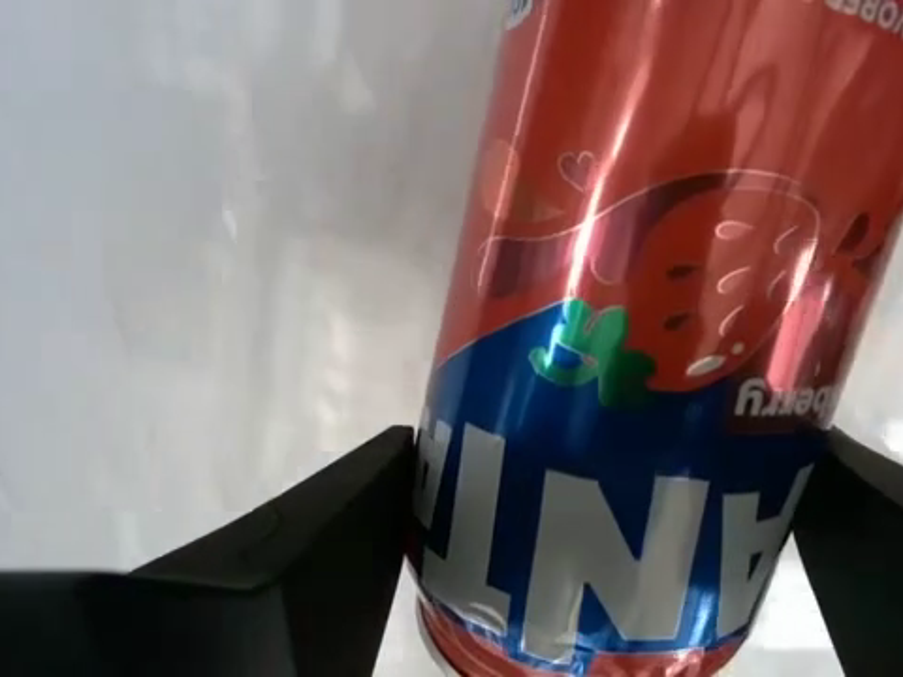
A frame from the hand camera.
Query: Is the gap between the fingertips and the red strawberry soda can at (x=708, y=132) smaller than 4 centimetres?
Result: No
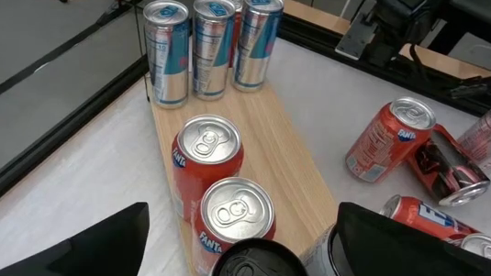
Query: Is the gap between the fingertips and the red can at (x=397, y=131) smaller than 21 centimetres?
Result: No
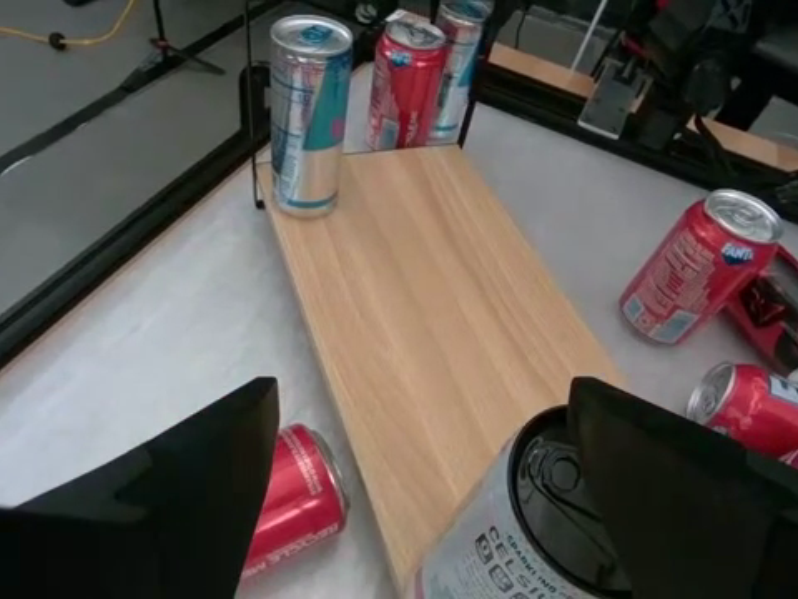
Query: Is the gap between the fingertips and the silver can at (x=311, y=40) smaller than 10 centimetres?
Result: No
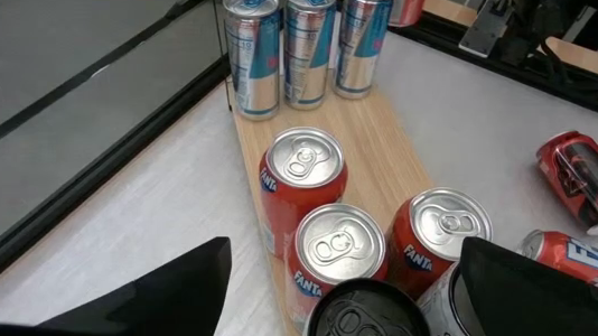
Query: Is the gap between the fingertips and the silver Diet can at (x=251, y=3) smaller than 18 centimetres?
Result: No
